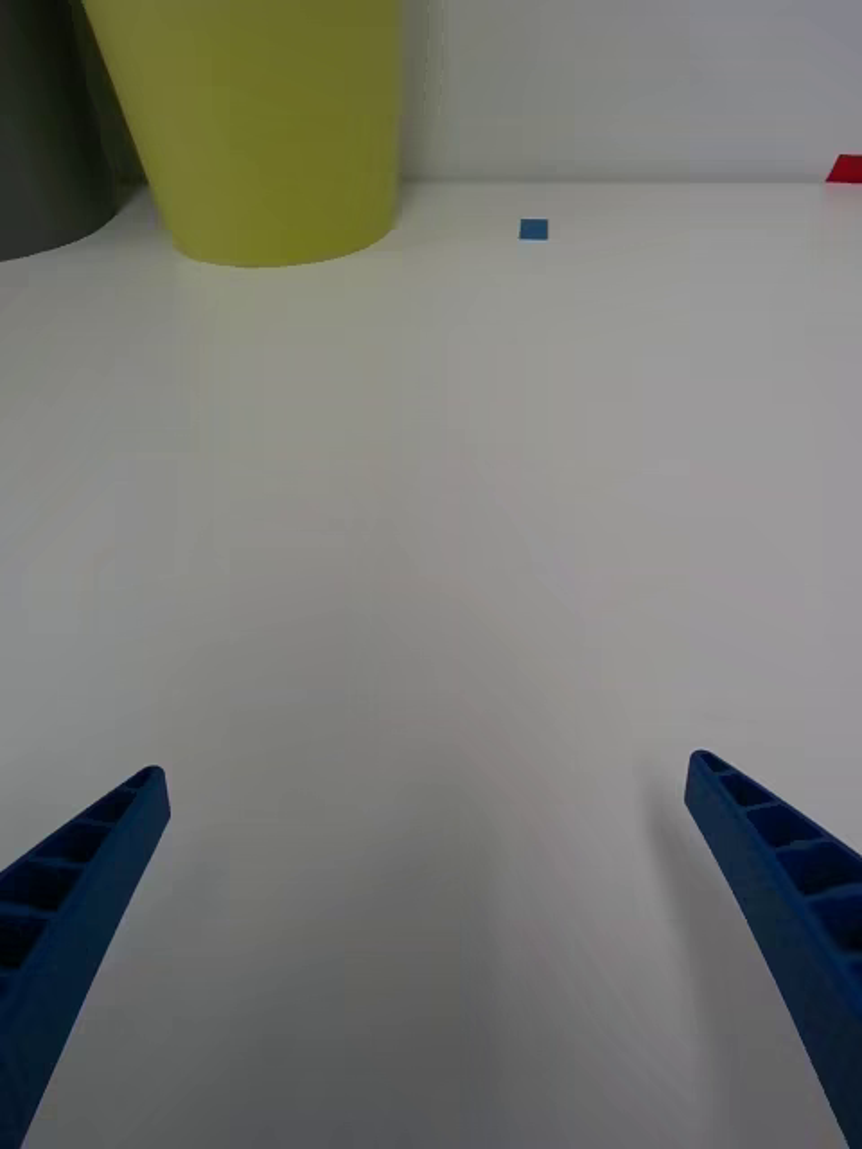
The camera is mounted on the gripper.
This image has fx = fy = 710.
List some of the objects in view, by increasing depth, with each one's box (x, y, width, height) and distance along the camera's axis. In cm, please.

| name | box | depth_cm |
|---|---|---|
| yellow bucket | [84, 0, 316, 266] | 38.1 |
| dark gray bucket | [0, 0, 117, 260] | 44.9 |
| small blue square | [519, 219, 31, 22] | 47.5 |

